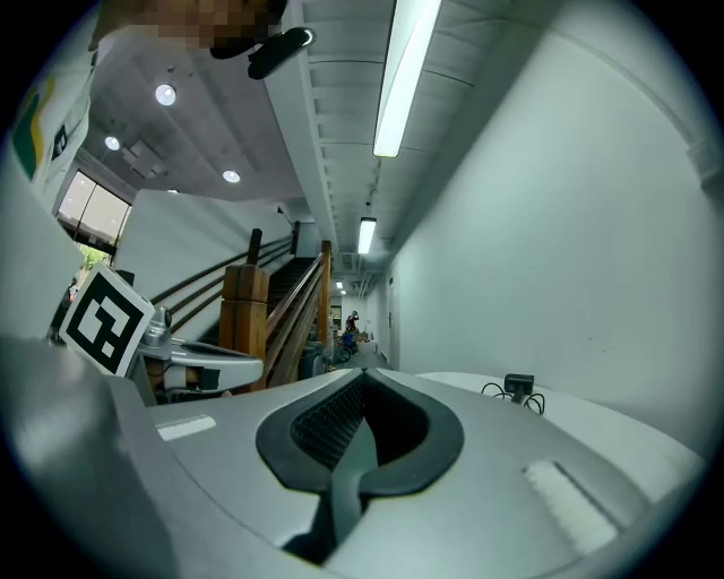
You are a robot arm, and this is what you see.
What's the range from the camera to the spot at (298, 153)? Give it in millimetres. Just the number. 1130
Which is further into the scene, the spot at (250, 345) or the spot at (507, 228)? spot at (507, 228)
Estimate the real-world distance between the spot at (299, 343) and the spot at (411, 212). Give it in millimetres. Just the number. 2178
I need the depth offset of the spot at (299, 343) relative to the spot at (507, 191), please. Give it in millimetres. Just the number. 1004
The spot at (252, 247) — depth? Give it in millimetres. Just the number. 2694
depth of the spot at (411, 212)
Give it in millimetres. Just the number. 2222
